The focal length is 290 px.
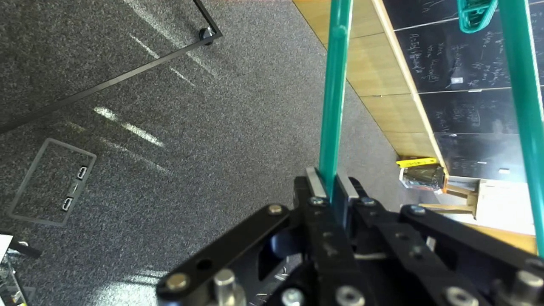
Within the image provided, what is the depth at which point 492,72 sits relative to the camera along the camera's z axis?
2.76 m

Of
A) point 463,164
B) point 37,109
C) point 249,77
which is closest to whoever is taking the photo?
point 37,109

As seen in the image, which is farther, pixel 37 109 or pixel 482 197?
pixel 482 197

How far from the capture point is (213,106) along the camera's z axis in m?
1.94

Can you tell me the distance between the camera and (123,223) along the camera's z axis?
1.51m

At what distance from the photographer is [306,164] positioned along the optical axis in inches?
114.29

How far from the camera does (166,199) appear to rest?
1699 millimetres

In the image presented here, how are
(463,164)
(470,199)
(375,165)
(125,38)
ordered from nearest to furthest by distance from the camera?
(125,38)
(375,165)
(463,164)
(470,199)

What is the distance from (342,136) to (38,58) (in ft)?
9.77

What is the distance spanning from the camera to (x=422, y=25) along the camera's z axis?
244.7 centimetres

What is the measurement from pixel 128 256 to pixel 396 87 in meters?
3.19

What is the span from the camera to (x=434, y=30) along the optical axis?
8.081 feet

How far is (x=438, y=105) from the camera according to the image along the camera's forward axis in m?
3.56

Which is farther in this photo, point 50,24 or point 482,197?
point 482,197

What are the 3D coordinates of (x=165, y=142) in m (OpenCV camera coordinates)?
(-0.588, -0.058, 1.669)

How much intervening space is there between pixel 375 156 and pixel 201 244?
3.40 m

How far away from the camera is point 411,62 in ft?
9.64

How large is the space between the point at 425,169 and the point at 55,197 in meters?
5.90

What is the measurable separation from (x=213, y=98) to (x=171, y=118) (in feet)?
1.13

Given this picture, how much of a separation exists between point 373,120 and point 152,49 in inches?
139.74

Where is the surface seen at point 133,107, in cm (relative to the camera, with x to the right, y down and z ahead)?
(-69.8, -23.7, 151.6)

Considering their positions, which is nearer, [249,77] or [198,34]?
[198,34]

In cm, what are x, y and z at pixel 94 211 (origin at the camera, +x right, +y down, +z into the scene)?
(-83.1, 28.5, 140.0)
